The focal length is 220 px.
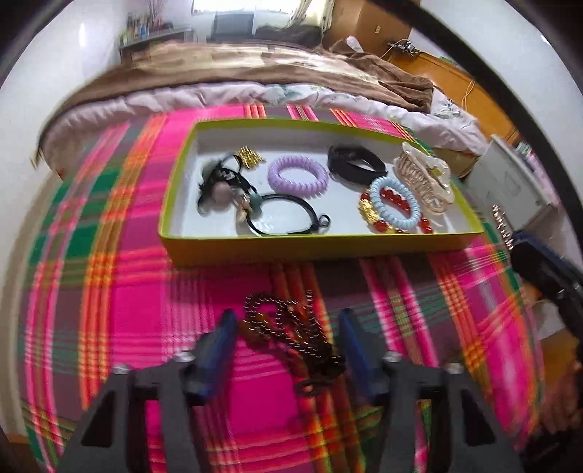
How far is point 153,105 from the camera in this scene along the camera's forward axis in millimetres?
397

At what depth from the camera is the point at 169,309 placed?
0.12 metres

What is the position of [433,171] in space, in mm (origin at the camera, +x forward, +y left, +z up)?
(207, -167, 96)

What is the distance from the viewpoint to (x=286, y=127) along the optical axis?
20.9 centimetres

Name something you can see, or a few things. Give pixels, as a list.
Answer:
- dark bead necklace (288, 334)

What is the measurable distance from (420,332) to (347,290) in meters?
0.07

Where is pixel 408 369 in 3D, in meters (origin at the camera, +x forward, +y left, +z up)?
(0.067, -0.044, -0.043)

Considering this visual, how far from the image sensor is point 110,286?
11.8cm

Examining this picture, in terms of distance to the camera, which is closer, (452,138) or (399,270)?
(399,270)

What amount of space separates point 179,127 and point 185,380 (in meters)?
0.29

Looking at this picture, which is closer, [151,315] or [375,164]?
[151,315]

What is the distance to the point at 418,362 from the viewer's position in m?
0.12

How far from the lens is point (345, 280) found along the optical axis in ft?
0.49

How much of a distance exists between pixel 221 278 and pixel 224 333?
0.05 metres

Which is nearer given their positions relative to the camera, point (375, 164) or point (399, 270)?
point (399, 270)

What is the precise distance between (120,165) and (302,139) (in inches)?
8.19

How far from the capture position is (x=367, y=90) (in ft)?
2.25

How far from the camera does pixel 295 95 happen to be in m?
0.49
